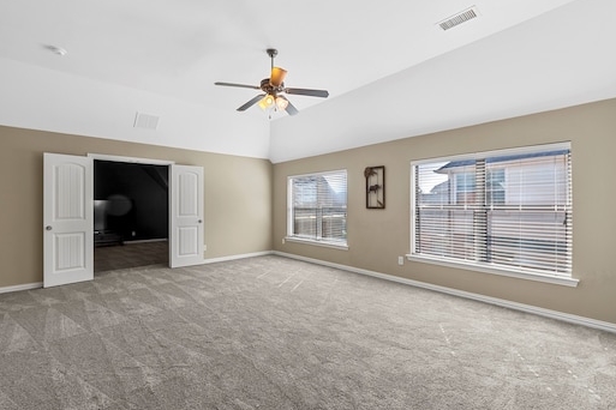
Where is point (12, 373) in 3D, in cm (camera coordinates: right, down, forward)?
(-231, 132, 248)

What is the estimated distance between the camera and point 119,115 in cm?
517

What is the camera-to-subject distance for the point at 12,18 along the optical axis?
9.94 feet

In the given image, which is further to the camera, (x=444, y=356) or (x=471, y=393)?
(x=444, y=356)

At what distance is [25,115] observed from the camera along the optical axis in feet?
14.9

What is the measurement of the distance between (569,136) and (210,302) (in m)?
4.66

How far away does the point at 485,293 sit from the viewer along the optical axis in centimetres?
432

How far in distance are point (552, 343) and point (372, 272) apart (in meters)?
2.83

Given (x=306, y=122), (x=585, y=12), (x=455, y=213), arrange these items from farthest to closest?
(x=306, y=122) → (x=455, y=213) → (x=585, y=12)

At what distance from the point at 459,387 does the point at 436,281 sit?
256 cm

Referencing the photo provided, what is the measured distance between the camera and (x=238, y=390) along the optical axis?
92.1 inches

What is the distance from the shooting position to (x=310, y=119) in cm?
605

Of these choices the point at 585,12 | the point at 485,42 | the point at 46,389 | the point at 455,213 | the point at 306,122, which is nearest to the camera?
the point at 46,389

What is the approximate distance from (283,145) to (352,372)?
526 centimetres

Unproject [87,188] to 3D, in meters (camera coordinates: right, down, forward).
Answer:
(-3.62, -0.27, 5.20)

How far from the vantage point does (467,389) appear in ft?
7.87

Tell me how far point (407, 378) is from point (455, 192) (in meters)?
3.03

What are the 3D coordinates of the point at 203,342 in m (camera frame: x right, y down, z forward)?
(-1.00, 1.30, 3.06)

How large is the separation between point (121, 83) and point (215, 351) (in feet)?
13.3

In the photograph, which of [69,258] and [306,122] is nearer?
[69,258]

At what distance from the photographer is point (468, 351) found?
2.95 meters

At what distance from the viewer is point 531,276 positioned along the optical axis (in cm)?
391

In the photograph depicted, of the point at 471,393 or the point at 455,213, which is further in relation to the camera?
the point at 455,213
